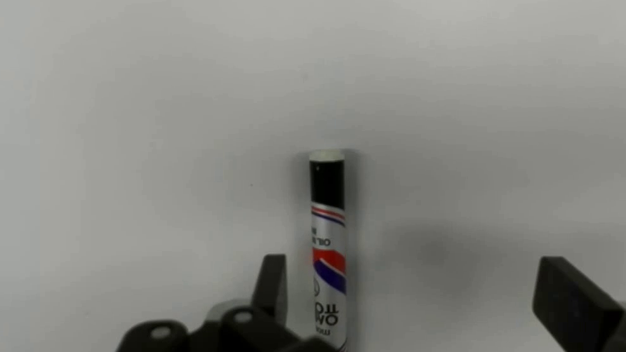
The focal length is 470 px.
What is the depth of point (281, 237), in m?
0.226
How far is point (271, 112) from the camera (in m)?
0.211
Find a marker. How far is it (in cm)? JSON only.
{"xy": [328, 225], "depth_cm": 20.9}
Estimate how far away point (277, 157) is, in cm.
21.6
